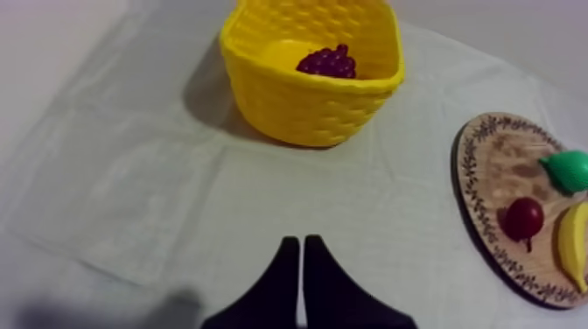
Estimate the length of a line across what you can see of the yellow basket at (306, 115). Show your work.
Physical size: about 17.5 cm
Edges: (227, 73), (404, 73)
Size in pixels = 404 - 227 = 177 px
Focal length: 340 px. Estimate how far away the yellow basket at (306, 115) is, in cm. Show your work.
Distance = focal length * physical size / size in pixels = 340 * 17.5 / 177 = 33.6 cm
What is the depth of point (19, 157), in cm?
32.7
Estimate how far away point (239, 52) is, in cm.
29.2
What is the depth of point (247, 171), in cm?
36.0
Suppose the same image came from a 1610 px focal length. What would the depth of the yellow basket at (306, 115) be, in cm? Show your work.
Distance = focal length * physical size / size in pixels = 1610 * 17.5 / 177 = 159.2 cm
